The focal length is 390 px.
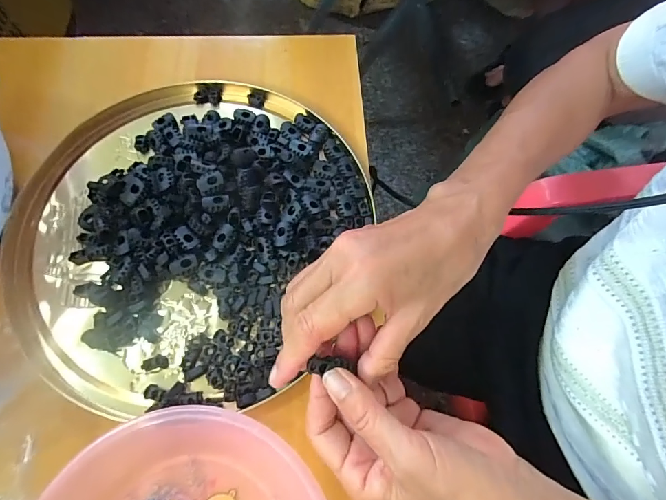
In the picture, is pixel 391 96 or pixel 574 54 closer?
pixel 574 54

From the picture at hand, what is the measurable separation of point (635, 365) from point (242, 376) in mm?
271

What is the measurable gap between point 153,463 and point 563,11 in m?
1.27

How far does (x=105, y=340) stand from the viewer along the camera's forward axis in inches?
11.89

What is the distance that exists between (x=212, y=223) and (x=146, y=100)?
0.16 m

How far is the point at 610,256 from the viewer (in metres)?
0.26

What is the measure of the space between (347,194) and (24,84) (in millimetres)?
361

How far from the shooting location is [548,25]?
3.325 feet

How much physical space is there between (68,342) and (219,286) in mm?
119

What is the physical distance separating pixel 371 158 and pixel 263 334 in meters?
0.72

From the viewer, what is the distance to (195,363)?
30.2 cm

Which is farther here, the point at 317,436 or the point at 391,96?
the point at 391,96

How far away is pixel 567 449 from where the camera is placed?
31.3 centimetres

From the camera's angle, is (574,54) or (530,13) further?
(530,13)

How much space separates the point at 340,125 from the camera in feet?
1.30

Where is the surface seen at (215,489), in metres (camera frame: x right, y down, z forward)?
(-0.081, 0.164, 0.280)

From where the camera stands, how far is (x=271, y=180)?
1.106 feet

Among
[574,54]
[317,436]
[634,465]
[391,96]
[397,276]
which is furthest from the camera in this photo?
[391,96]

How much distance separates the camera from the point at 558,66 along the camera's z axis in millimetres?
309

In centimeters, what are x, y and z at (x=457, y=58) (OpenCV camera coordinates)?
(33.7, -52.2, 104.5)

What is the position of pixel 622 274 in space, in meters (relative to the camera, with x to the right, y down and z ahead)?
(0.192, 0.016, 0.261)

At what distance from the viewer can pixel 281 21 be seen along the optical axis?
42.47 inches

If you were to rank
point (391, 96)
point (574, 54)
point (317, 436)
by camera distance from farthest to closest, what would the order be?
point (391, 96), point (574, 54), point (317, 436)
